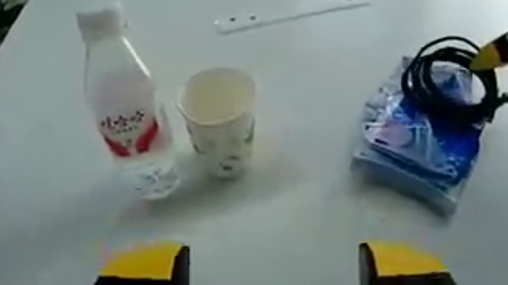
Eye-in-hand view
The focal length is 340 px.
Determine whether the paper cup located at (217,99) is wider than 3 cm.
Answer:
yes
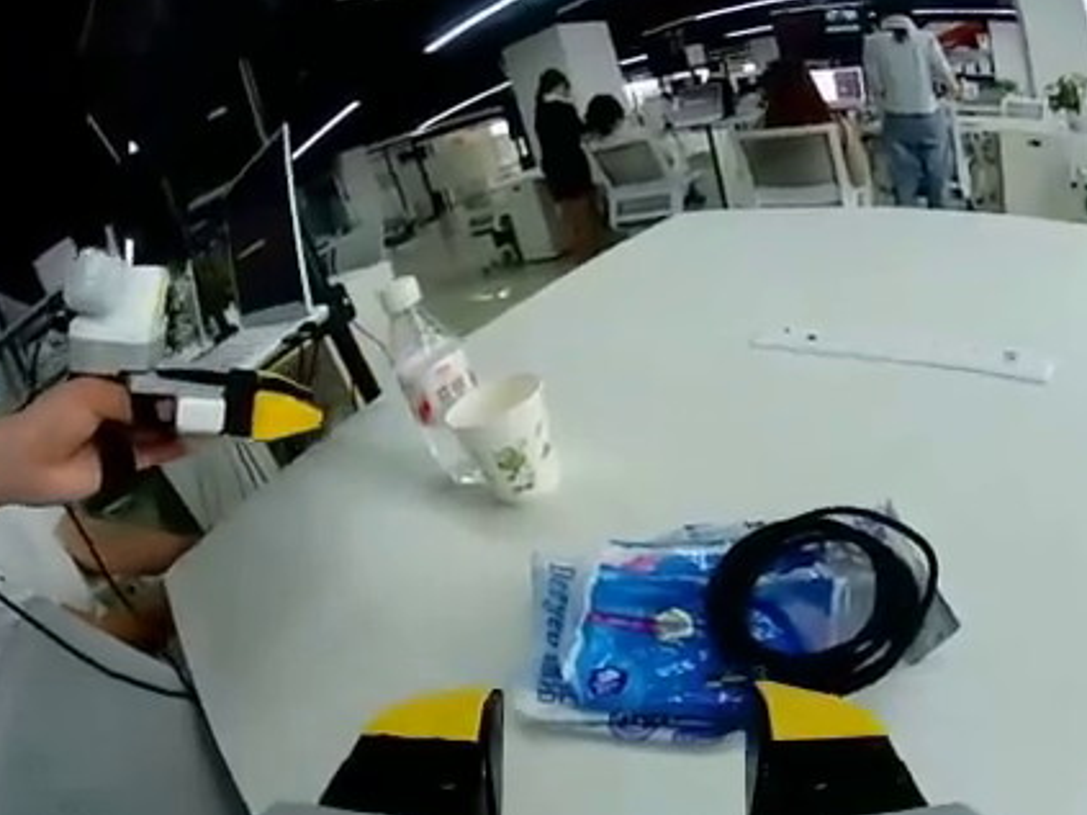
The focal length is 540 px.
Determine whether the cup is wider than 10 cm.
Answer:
no
